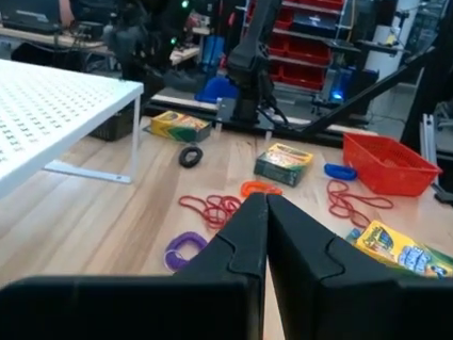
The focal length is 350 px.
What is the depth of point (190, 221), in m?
0.415
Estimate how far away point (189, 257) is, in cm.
35.6
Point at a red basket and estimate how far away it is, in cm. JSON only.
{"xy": [397, 174], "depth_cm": 55.1}
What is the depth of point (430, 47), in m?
0.667
